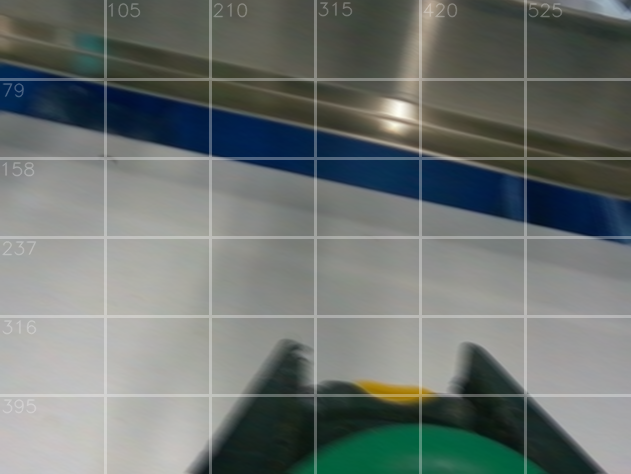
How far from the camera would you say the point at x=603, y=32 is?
255 mm
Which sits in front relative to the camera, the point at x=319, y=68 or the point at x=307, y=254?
the point at x=319, y=68
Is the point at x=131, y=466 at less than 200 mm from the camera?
no
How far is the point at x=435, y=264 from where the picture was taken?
375 mm
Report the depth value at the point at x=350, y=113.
323 mm
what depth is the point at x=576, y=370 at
333 mm
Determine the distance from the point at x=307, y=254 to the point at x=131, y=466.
168 mm
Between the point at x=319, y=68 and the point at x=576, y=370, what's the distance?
245 mm
